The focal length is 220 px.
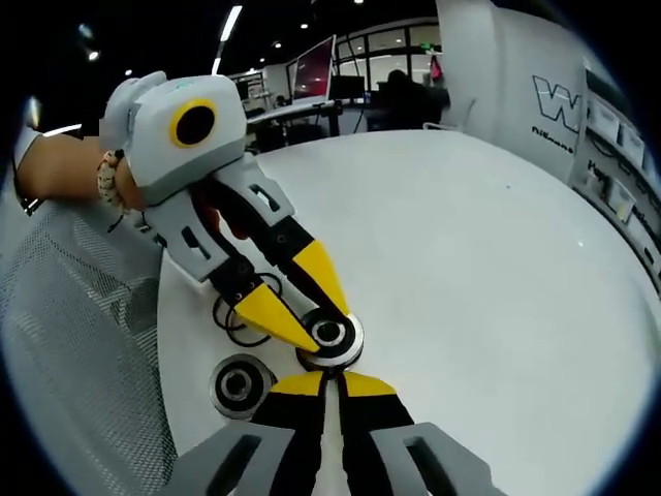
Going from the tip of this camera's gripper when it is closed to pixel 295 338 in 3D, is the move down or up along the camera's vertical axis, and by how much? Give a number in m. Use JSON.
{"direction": "up", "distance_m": 0.022}

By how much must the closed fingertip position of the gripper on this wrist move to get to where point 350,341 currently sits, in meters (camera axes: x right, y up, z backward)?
(0.006, 0.016, 0.003)

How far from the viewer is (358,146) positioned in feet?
1.569

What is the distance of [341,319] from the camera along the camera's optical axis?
0.429ft

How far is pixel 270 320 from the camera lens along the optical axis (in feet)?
0.351

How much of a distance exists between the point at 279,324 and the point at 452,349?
0.381ft

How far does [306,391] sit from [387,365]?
0.066 m

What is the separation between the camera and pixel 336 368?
118 mm

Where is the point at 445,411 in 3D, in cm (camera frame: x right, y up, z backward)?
(6.9, -9.1, -9.9)

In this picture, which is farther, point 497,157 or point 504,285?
point 497,157

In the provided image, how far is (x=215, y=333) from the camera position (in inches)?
5.84

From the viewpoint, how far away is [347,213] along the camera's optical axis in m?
0.252

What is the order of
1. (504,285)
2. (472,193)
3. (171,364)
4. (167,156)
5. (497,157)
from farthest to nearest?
(497,157), (472,193), (504,285), (171,364), (167,156)

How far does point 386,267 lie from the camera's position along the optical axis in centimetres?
18.8

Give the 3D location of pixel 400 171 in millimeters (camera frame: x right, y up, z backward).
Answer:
(117, 162, -348)

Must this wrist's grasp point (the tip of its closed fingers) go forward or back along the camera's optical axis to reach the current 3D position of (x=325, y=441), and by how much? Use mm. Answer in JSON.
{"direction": "back", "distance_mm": 31}

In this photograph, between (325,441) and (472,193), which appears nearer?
(325,441)

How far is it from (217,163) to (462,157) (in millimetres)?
545

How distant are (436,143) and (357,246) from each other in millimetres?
540

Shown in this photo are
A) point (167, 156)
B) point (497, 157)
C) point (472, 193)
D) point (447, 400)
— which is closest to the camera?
point (167, 156)

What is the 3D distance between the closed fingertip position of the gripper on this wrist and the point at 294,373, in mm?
30

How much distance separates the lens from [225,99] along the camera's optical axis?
3.24 inches

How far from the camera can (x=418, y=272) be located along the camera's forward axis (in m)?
0.181

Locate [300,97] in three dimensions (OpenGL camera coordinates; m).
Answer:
(-0.124, 0.612, -0.634)

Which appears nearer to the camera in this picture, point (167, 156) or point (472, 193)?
point (167, 156)

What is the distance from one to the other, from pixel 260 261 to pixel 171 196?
0.369ft

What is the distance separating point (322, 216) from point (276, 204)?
0.121 metres
